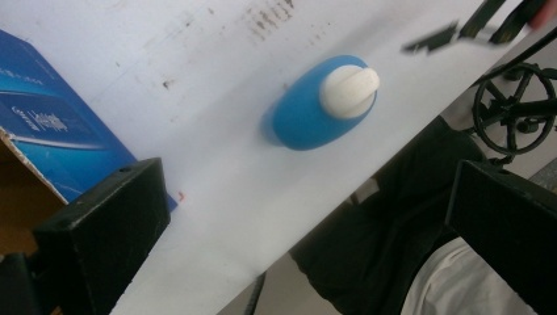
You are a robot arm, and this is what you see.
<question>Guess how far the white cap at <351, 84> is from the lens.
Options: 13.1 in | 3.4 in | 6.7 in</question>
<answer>6.7 in</answer>
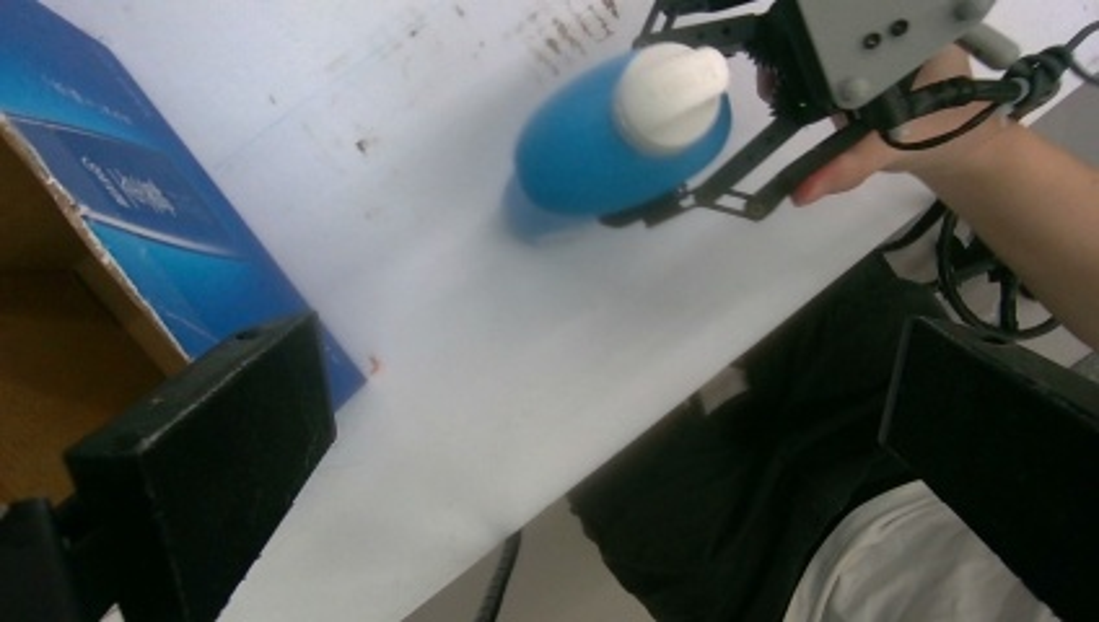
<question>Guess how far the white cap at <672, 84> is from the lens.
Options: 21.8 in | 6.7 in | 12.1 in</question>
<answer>6.7 in</answer>
